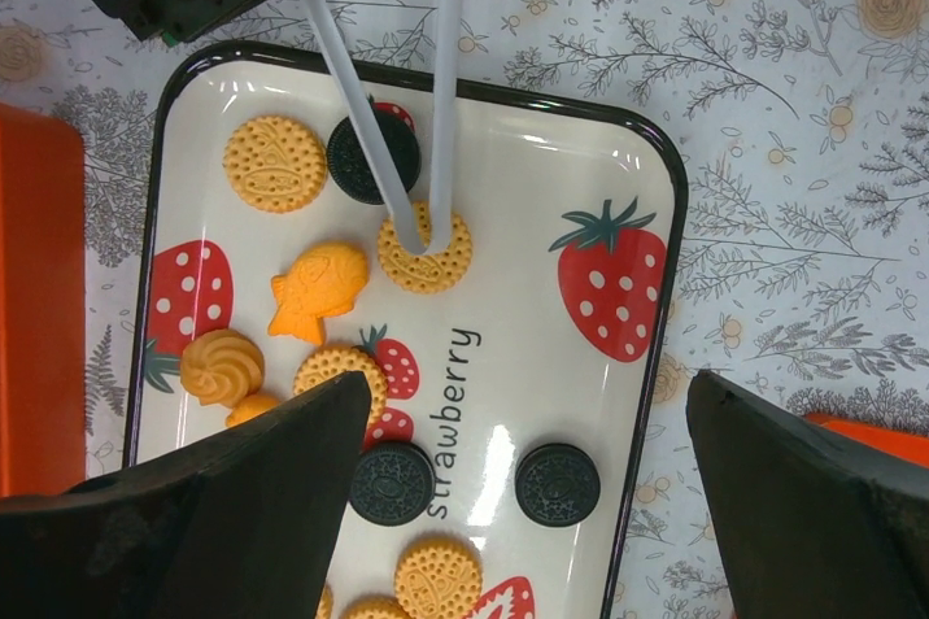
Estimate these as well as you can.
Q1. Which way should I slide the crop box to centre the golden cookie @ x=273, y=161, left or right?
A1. left

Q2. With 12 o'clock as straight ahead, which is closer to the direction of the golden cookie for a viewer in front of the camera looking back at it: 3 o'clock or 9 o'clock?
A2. 3 o'clock

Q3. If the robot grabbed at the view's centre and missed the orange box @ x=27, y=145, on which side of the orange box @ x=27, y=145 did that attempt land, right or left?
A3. right

